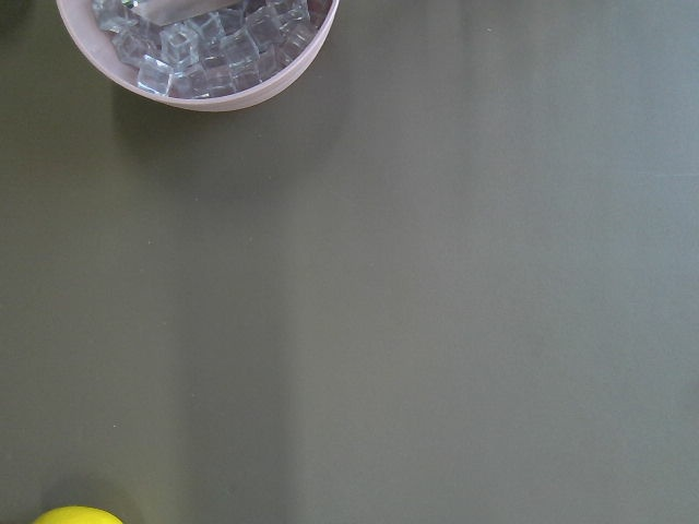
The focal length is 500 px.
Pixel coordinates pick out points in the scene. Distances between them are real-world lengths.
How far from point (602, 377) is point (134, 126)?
1.475 ft

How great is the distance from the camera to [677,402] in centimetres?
41.9

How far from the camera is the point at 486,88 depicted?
1.411 ft

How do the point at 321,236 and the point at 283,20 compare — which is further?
the point at 321,236

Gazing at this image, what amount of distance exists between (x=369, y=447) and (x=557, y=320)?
0.190 metres

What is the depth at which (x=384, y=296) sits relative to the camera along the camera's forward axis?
42.6cm

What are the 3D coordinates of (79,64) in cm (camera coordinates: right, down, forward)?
(-23.6, -17.0, 43.7)

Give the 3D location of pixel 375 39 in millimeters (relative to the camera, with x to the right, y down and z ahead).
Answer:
(21, -189, 433)

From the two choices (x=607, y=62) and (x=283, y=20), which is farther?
(x=607, y=62)

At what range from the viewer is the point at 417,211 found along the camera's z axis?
1.404ft

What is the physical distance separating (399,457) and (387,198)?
218 mm

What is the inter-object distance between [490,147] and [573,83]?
0.295ft

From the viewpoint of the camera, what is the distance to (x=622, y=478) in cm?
41.8

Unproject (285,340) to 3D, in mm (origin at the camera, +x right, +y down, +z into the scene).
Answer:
(-55, 67, 427)

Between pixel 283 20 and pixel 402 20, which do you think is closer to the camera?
pixel 283 20

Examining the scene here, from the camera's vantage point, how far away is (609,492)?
41.8cm

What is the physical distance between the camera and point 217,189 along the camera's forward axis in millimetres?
432

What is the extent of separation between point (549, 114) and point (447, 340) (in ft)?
0.691

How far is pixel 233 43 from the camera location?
0.380 metres

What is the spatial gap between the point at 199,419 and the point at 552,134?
15.10 inches

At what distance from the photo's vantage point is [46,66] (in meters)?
0.437
